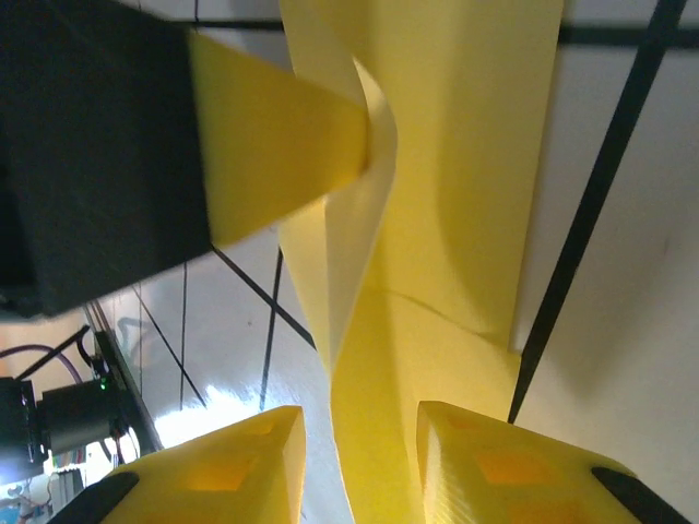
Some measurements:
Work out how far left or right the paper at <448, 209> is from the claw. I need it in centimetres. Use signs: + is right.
2.1
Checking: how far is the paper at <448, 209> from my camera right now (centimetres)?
10.1
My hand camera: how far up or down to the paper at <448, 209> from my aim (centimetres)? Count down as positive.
-3.9
